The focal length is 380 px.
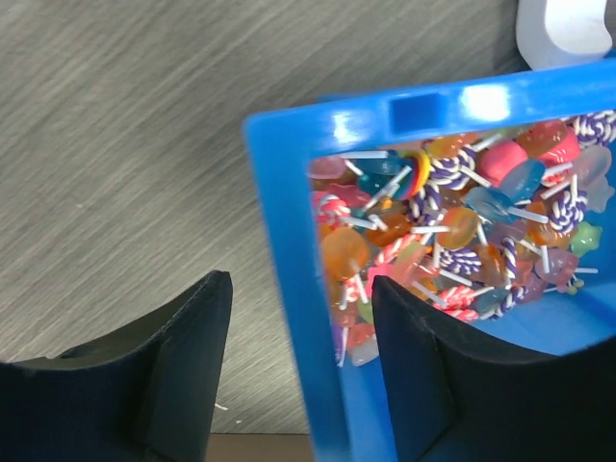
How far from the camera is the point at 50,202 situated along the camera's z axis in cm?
18.6

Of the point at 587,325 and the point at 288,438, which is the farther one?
the point at 288,438

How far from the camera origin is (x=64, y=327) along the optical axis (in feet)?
0.688

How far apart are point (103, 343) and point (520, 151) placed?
0.177 metres

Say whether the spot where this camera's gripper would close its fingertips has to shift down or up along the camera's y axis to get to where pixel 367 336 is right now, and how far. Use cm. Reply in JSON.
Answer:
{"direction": "down", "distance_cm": 3.6}

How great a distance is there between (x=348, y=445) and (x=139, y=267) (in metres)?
0.144

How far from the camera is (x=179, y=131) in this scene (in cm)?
18.1

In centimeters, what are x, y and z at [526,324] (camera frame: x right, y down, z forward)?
(12.4, 5.2, 21.3)

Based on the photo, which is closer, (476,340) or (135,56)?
(476,340)

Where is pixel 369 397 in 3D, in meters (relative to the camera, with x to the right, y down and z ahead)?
(0.029, 0.080, 0.183)

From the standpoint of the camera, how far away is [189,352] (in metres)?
0.094

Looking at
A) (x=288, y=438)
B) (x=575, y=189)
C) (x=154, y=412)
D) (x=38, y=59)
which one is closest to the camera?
(x=154, y=412)

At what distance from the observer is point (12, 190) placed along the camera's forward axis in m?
0.182

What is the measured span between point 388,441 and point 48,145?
0.205 metres

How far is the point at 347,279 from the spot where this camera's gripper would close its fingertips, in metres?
0.031

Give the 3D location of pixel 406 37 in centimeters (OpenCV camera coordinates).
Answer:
(4.6, -9.3, 17.7)

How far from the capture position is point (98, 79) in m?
0.169

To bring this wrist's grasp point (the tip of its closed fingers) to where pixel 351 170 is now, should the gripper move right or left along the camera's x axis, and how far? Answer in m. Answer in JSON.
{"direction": "right", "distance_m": 0.023}

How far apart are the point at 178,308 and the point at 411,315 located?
6.2 centimetres

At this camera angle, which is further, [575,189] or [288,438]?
[288,438]

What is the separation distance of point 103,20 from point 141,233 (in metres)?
0.098

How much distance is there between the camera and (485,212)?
0.593ft

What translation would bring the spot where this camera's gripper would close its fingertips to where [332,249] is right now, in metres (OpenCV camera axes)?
(0.014, -0.011, 0.019)

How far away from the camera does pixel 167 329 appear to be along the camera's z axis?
8.6 cm

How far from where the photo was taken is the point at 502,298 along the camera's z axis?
211 millimetres

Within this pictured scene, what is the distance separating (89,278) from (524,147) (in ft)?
0.752

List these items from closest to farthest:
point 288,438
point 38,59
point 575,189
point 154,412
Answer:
point 154,412
point 38,59
point 575,189
point 288,438
